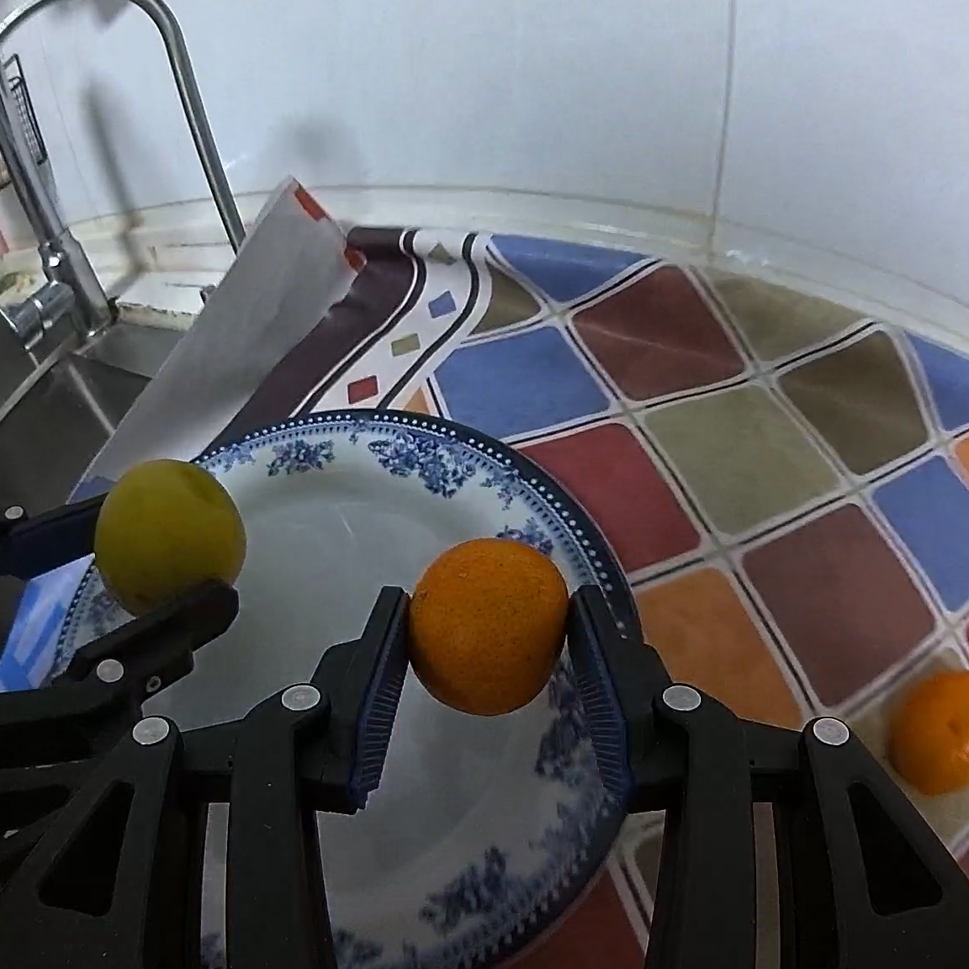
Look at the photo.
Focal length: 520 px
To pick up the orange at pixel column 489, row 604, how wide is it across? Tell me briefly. About 1.4 inches across.
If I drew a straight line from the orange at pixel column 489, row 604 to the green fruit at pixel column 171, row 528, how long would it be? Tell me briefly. About 3.6 inches apart.
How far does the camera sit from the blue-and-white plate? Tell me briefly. Maybe 4.6 inches.
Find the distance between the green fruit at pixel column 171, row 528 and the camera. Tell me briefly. 4.9 inches or so.
